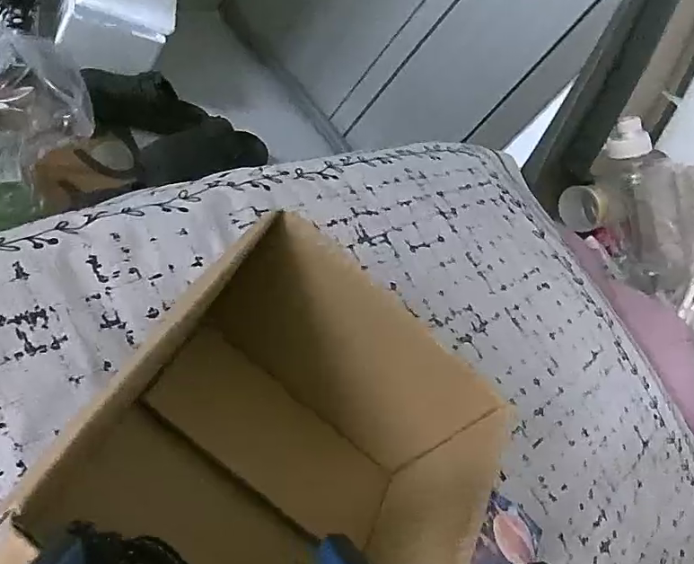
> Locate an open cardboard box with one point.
(435, 450)
